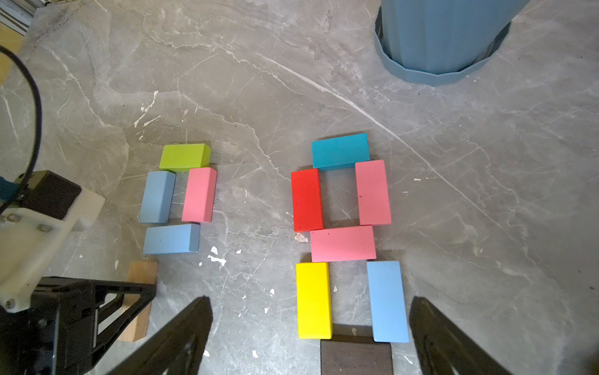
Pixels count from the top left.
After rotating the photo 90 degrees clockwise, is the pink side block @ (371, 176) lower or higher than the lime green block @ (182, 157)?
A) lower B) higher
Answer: A) lower
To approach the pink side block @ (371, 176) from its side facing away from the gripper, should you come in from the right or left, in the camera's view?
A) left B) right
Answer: B) right
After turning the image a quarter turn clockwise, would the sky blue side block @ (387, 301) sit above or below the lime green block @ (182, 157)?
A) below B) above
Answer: A) below
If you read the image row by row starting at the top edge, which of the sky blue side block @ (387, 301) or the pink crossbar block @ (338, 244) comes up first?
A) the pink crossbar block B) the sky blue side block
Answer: A) the pink crossbar block
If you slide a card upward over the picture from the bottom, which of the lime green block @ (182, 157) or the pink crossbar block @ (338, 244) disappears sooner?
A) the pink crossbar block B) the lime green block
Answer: A) the pink crossbar block
